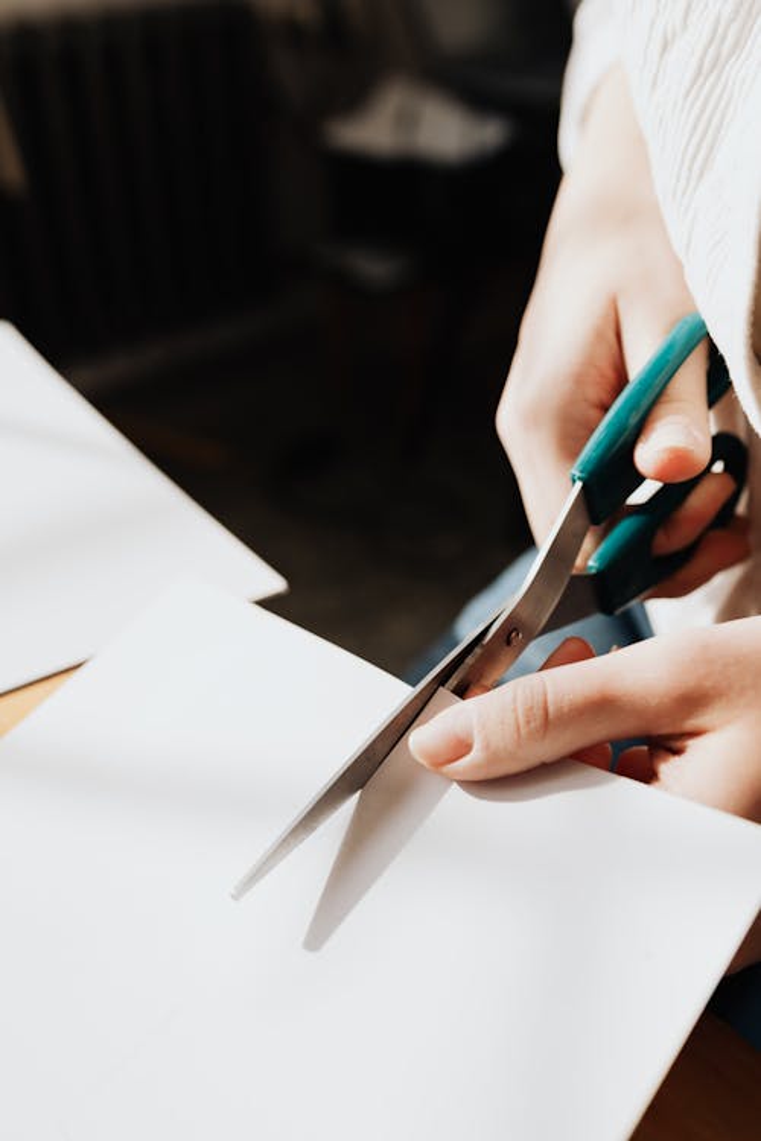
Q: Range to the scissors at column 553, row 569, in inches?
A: 16.3 in, roughly.
